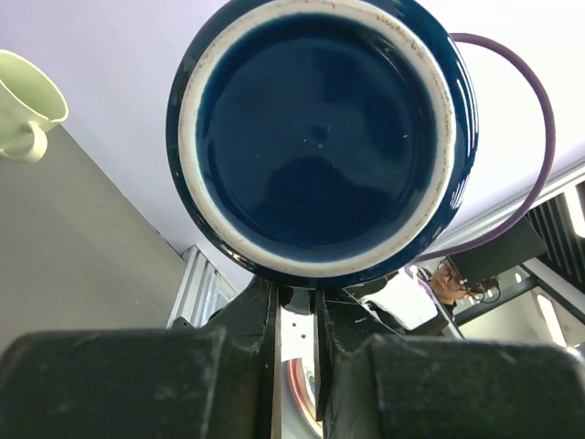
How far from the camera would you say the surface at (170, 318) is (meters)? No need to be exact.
0.55
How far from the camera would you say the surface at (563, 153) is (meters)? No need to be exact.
0.74
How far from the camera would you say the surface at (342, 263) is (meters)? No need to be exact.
0.09
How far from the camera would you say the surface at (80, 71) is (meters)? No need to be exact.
0.58
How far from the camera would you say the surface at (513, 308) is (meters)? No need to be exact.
3.98
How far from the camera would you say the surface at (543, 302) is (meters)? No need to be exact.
3.62
